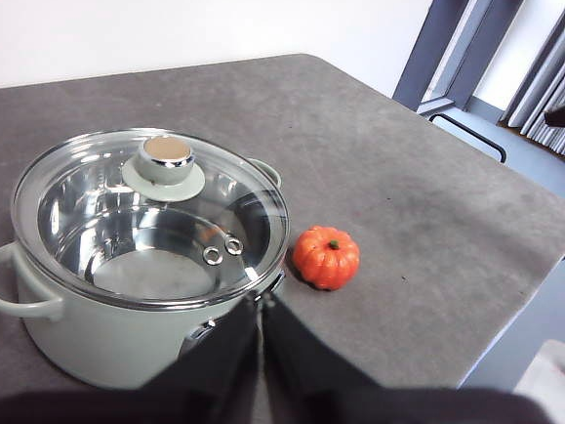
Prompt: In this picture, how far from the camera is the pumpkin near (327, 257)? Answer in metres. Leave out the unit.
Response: 0.529

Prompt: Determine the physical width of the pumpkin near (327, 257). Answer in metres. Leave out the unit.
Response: 0.080

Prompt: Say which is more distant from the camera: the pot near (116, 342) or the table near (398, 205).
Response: table

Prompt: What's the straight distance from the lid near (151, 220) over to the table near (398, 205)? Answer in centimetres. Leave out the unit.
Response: 42.0

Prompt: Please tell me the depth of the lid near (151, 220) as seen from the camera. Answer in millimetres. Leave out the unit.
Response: 497

